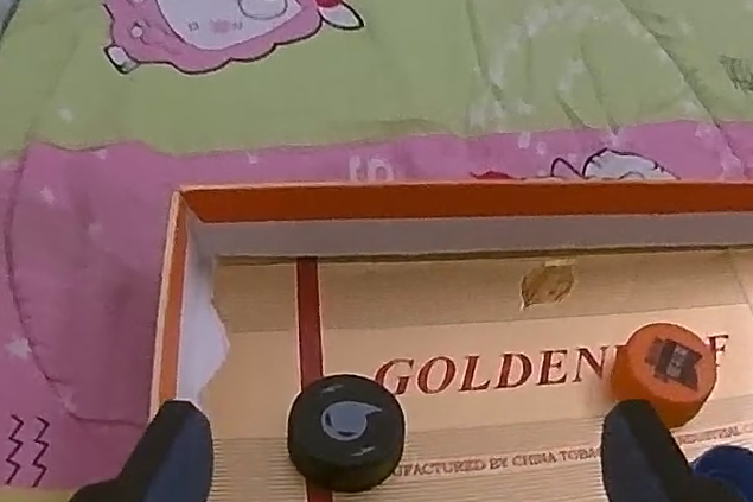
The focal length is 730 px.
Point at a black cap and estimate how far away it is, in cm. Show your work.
Location: (343, 431)
Edge pixels: (286, 433), (406, 433)
Size in the image = 406 − 286 = 120 px
True size ≈ 3.0 cm
Depth = focal length × true size / size in the image = 730 × 3.0 / 120 = 18.2 cm
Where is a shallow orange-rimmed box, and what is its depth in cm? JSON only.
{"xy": [538, 199], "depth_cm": 21.8}
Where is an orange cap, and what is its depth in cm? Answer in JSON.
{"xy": [663, 366], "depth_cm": 19.6}
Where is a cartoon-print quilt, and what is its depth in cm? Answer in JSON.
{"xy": [479, 10], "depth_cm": 33.0}
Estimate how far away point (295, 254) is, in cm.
22.0
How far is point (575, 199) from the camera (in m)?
0.220
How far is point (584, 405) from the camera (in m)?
0.200
